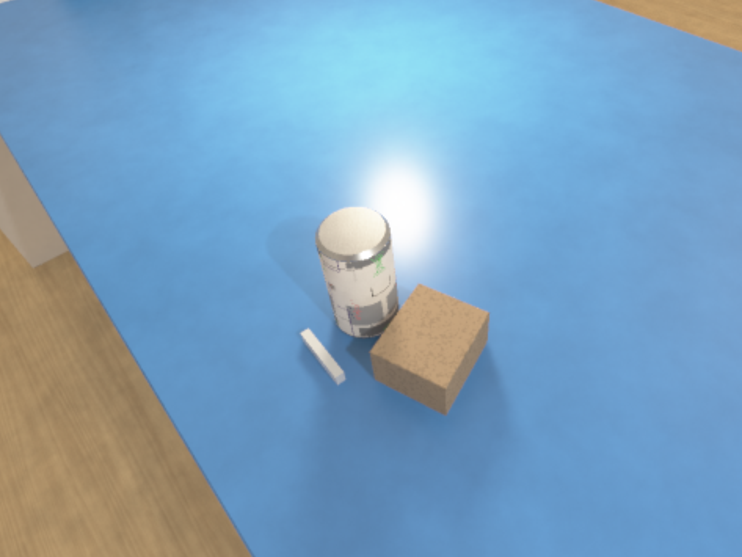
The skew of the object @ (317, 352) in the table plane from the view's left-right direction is 55 deg.
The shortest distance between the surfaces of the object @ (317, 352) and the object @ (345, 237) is 26 mm.
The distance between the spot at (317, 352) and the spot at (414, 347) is 102 mm.
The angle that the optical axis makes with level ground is 50 deg.
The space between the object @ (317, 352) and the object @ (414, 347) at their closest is 28 mm.
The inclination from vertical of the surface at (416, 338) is 90 deg.
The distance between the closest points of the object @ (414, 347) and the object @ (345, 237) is 15 mm.
